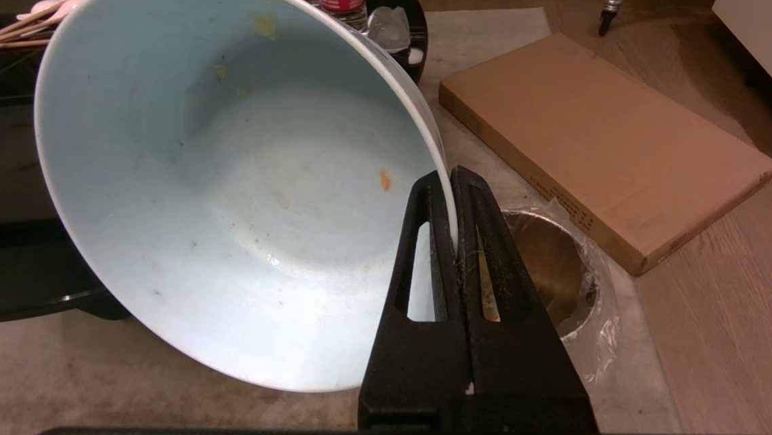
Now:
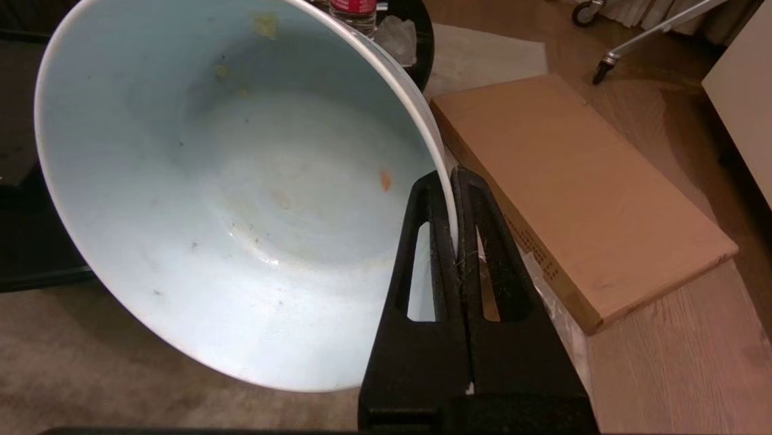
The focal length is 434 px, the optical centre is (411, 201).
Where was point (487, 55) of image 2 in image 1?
[487, 30]
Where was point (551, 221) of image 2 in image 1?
[578, 174]
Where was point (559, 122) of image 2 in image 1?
[569, 79]
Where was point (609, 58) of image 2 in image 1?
[610, 6]
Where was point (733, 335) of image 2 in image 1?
out of view
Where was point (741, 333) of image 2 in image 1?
out of view
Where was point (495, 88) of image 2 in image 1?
[500, 59]
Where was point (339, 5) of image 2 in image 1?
[330, 6]
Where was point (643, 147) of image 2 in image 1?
[661, 86]
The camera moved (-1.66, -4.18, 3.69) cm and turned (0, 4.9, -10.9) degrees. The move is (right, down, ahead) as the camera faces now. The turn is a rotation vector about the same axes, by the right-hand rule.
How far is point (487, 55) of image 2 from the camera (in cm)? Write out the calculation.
Match in image 1: (487, 30)
Lens distortion: small
Corrected for the turn = (487, 30) rotated by (0, -4.9, 10.9) degrees = (480, 46)
Shift in y = 46 - 55 = -9 px, too small to triangulate
Depth by eye ≈ 144.0 cm
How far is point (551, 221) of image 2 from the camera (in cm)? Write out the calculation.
Match in image 1: (578, 174)
Lens distortion: small
Corrected for the turn = (578, 174) rotated by (0, -4.9, 10.9) degrees = (539, 202)
Shift in y = 202 - 221 = -19 px
Pixels from centre = 202 - 201 = 1 px
Depth = (focal length · move down - pixels from centre · move ahead) / shift = (434 · (-4.18) - 1 · 3.69) / (-19) = (-1814.12 - 3.69) / (-19) = -1817.81 / (-19) = 95.7 cm
